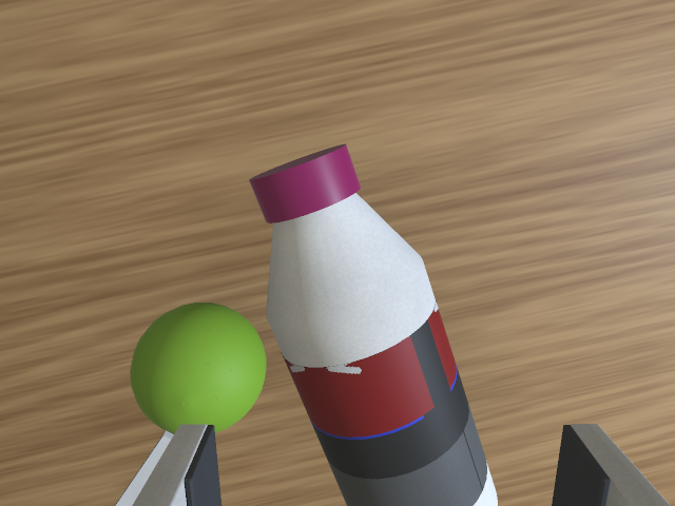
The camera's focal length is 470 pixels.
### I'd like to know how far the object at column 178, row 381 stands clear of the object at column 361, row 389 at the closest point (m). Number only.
0.007

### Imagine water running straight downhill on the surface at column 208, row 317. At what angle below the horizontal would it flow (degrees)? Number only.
75

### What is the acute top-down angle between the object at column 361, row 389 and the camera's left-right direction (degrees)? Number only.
70

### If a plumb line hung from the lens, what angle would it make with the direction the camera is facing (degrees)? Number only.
15

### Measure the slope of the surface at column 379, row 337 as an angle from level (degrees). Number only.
12

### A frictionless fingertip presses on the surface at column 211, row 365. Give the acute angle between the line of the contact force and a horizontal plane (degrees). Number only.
54

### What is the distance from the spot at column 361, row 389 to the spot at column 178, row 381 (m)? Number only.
0.052

